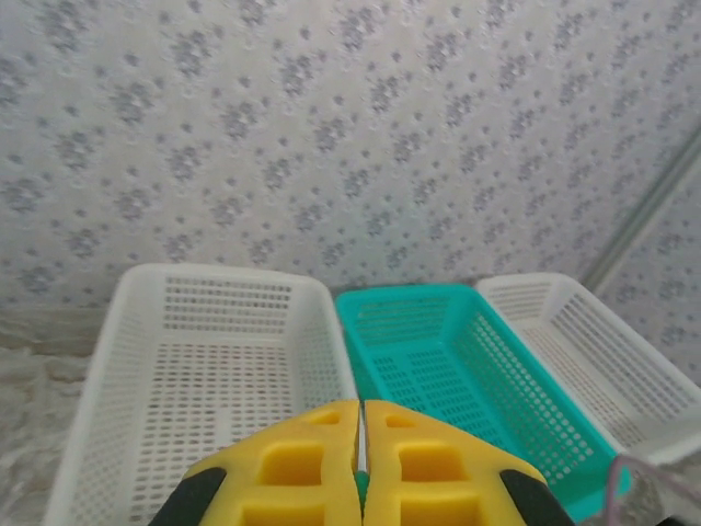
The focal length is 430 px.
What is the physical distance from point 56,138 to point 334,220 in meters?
0.357

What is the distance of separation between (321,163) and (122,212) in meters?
0.264

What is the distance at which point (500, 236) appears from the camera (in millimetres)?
783

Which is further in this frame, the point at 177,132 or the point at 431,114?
the point at 431,114

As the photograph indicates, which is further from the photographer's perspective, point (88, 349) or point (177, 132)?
point (88, 349)

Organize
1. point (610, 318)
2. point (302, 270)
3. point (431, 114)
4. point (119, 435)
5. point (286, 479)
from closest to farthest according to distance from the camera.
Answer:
point (286, 479) < point (119, 435) < point (431, 114) < point (302, 270) < point (610, 318)

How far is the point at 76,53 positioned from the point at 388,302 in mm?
479

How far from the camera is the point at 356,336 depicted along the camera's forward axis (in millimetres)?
549

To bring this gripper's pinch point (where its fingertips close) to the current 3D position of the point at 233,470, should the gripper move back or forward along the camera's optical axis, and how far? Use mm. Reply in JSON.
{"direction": "back", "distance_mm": 30}

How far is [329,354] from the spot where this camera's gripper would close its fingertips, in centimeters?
44.6

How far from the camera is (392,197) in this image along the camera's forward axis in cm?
65.6

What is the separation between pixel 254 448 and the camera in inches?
2.74

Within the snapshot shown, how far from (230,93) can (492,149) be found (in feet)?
1.274

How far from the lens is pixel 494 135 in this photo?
0.639m

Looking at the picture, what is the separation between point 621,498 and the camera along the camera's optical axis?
59.1 centimetres

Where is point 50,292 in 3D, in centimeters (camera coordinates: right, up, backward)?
(-41.8, -3.9, -58.3)

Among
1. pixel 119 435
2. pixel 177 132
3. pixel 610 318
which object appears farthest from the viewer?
pixel 610 318

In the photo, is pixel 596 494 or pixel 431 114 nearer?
pixel 596 494

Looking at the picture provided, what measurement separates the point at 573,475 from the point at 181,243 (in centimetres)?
59.8

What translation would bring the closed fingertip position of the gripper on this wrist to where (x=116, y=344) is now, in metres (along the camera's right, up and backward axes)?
(-0.256, -0.051, -0.360)

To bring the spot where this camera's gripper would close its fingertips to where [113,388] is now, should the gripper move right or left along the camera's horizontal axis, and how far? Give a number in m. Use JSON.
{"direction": "left", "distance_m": 0.247}

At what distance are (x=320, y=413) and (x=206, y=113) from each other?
0.493m

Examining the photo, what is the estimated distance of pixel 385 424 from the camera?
7.9 cm

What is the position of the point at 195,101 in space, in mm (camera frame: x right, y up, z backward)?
(-183, 185, -487)

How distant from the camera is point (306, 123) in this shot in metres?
0.542

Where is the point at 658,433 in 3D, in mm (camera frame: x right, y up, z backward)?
(480, -269, -673)

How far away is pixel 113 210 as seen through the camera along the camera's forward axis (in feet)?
1.767
